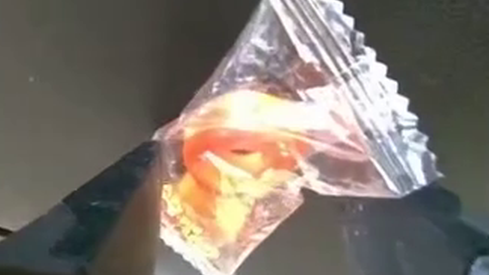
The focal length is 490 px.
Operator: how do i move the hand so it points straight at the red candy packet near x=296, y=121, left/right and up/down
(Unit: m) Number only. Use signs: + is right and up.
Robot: (+0.004, +0.019)
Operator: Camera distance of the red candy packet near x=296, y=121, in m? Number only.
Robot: 0.083
